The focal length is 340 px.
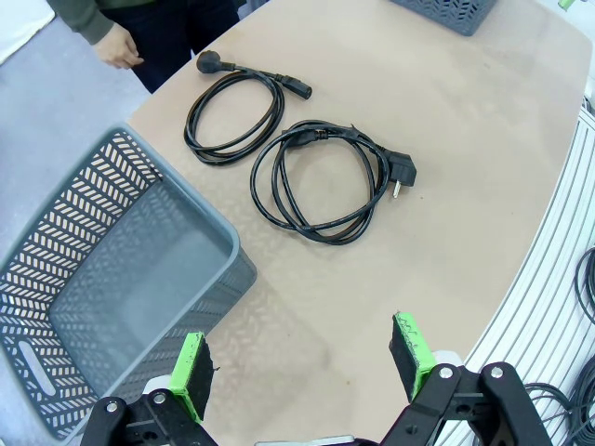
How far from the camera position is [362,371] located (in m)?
0.35

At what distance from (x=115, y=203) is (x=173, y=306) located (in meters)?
0.16

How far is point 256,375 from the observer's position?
35.8cm

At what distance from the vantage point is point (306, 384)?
35.1cm

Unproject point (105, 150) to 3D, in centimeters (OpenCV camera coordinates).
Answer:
(-22.2, -8.9, 33.9)

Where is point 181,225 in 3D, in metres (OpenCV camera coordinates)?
(-0.149, -0.003, 0.417)

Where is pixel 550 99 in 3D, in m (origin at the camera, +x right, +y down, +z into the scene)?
(0.437, -0.221, 0.432)

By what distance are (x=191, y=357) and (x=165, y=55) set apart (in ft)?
2.92

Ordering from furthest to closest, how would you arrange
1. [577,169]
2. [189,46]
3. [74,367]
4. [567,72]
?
[189,46]
[577,169]
[567,72]
[74,367]

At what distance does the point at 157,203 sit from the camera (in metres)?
0.43

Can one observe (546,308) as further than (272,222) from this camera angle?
Yes

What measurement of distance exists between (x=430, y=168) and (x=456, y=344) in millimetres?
224

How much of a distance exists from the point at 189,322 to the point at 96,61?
7.141 feet

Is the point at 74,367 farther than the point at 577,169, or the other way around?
the point at 577,169

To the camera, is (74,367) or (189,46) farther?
(189,46)

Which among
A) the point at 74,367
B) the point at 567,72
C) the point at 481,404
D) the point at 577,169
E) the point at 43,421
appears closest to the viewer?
the point at 481,404

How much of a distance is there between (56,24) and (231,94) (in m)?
2.91

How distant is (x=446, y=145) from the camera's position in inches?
16.57

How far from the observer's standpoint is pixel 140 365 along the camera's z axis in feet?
0.84

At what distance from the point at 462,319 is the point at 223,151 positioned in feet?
1.23

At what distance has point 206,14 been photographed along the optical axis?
2.544 ft

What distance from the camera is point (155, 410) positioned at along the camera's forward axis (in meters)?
0.08

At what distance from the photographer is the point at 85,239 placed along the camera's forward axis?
394mm
